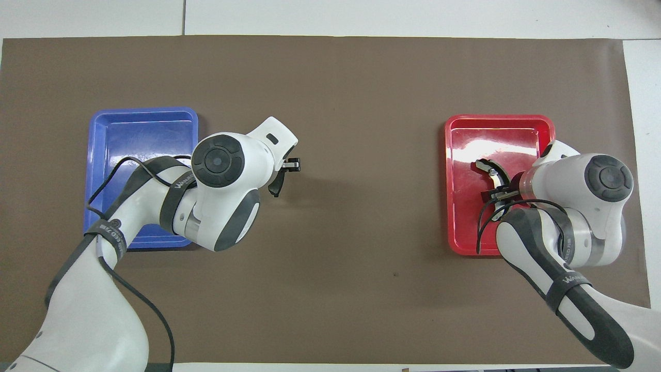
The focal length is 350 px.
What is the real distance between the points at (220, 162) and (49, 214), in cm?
66.9
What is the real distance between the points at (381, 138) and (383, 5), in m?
0.353
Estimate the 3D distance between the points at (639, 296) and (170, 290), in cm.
109.0
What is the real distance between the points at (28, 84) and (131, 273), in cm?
54.8
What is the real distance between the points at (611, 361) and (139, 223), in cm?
61.4
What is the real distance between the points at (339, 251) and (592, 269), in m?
0.603
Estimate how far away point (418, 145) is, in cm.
87.3
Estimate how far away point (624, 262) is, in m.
0.841
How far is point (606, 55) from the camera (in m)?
0.888
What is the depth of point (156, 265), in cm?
83.5
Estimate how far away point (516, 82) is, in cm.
88.6
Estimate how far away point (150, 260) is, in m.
0.840
